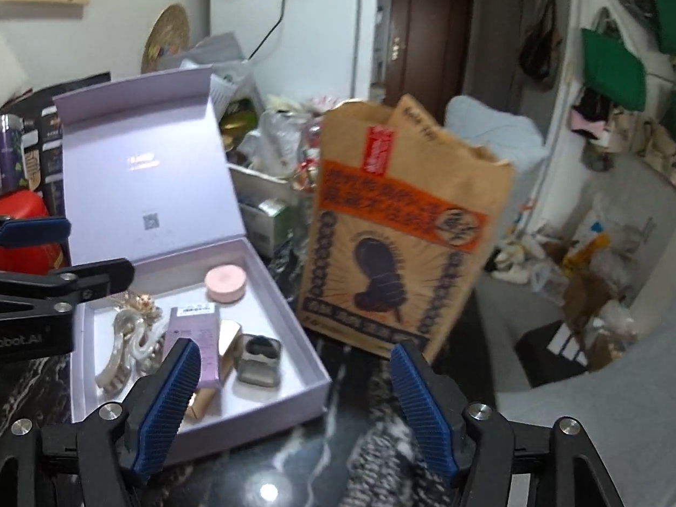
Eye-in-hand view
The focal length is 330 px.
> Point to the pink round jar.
column 224, row 283
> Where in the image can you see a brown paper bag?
column 403, row 230
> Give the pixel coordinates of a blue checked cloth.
Can't see any blue checked cloth.
